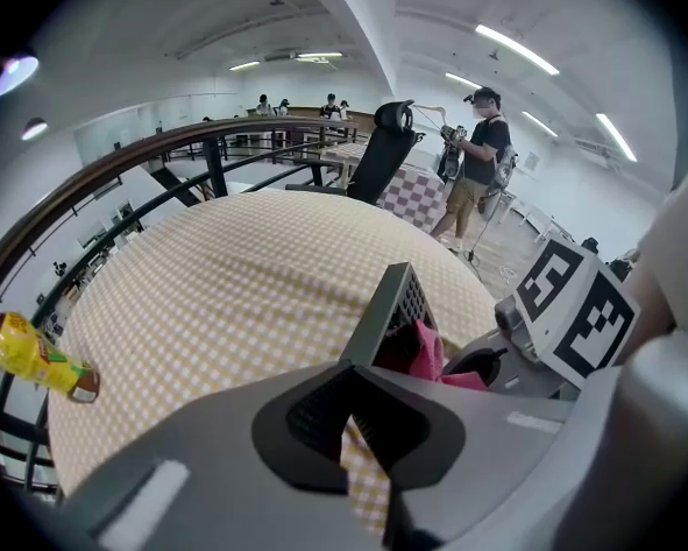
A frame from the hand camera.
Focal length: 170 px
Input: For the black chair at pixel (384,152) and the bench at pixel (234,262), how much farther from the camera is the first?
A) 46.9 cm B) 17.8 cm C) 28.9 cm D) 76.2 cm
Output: A
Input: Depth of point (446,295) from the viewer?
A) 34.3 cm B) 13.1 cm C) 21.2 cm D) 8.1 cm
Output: A
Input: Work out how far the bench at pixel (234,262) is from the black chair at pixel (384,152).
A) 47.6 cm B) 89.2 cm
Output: B
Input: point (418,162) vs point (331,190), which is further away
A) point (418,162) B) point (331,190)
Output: A
